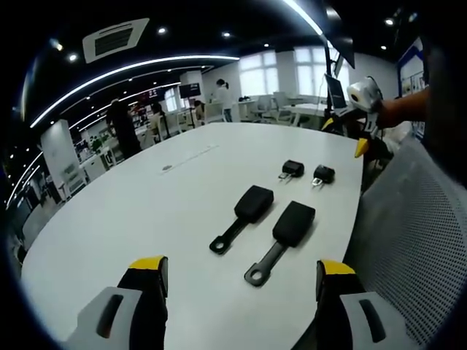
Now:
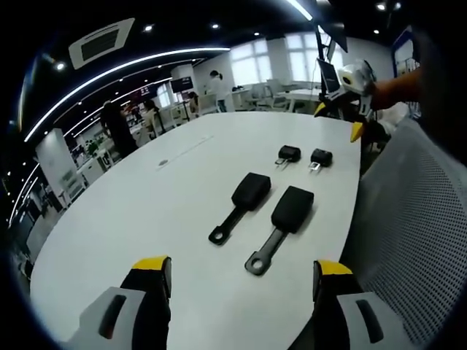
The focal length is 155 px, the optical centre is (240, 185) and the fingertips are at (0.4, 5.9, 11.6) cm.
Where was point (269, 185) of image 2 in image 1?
[272, 199]
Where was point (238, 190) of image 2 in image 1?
[241, 202]
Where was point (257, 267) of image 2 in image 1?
[256, 278]
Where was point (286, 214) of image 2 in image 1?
[287, 228]
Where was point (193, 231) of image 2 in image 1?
[193, 239]
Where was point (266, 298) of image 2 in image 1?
[264, 308]
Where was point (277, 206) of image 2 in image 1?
[279, 220]
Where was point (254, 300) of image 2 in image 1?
[252, 310]
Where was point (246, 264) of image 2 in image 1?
[245, 275]
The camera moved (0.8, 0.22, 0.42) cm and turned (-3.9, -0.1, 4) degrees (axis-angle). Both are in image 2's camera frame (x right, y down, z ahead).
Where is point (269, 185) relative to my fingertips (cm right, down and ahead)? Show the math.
In image 1: (272, 199)
Lens distortion: small
Corrected for the turn = (272, 199) rotated by (3.9, 0.1, -4) degrees = (273, 186)
Disparity in x = 273 − 269 = 4 px, too small to triangulate
Depth ≈ 30.4 cm
Right of the camera = (x − centre x) × depth / focal length = (269 − 240) × 30.4 / 155 = 5.7 cm
Down from the camera = (y − centre y) × depth / focal length = (185 − 185) × 30.4 / 155 = 0.0 cm
Offset = (right, down, depth) − fingertips = (5.7, 0.0, 30.4) − (0.4, 5.9, 11.6) = (5.3, -5.9, 18.8) cm
Is that point where the fingertips would close? no
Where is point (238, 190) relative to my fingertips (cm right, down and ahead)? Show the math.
In image 1: (241, 202)
Lens distortion: small
Corrected for the turn = (241, 202) rotated by (3.9, 0.1, -4) degrees = (242, 191)
Disparity in x = 242 − 238 = 4 px, too small to triangulate
Depth ≈ 28.1 cm
Right of the camera = (x − centre x) × depth / focal length = (238 − 240) × 28.1 / 155 = -0.4 cm
Down from the camera = (y − centre y) × depth / focal length = (190 − 185) × 28.1 / 155 = 0.9 cm
Offset = (right, down, depth) − fingertips = (-0.4, 0.9, 28.1) − (0.4, 5.9, 11.6) = (-0.8, -5.0, 16.5) cm
Is that point where the fingertips would close? no
